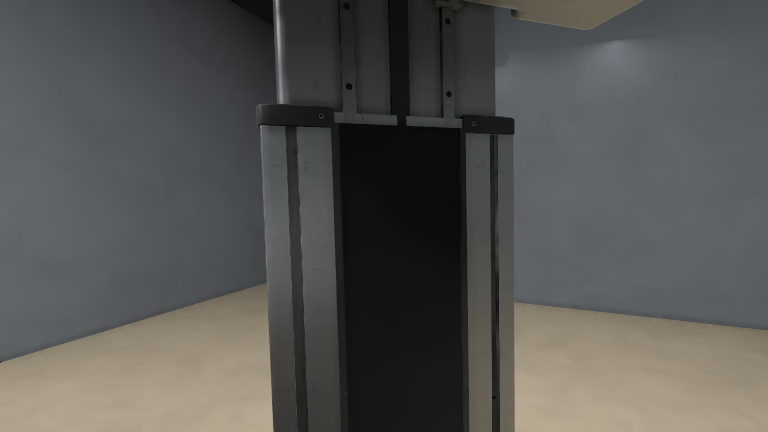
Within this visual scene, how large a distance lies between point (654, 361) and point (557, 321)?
59.2 centimetres

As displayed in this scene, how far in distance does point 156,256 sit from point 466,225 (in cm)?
289.1

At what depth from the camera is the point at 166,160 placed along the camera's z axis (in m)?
2.612

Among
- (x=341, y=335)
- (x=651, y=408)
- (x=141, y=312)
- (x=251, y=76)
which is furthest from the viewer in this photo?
(x=251, y=76)

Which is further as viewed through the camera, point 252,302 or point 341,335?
point 252,302

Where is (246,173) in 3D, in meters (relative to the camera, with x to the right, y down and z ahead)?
(-1.335, -0.413, 3.280)

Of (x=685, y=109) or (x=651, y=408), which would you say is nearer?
(x=651, y=408)

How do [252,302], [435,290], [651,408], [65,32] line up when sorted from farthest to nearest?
1. [252,302]
2. [65,32]
3. [651,408]
4. [435,290]

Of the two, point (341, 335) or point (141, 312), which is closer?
point (341, 335)

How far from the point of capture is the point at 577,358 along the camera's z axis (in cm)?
172.0

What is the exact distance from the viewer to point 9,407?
4.659ft

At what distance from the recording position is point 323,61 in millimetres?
258

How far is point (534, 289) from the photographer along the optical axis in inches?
101.72

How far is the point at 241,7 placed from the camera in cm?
322.7

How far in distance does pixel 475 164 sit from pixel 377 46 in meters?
0.127

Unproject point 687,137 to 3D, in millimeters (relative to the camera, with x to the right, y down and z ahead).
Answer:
(1908, -494, 2124)

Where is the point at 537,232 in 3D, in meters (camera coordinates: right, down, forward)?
(1.159, 0.125, 2.552)

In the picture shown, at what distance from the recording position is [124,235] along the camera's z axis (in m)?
2.360

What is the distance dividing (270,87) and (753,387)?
4.051 metres

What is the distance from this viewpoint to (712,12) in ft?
6.691

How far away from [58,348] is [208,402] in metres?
1.325

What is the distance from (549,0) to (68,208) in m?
2.767

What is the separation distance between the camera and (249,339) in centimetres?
206.3
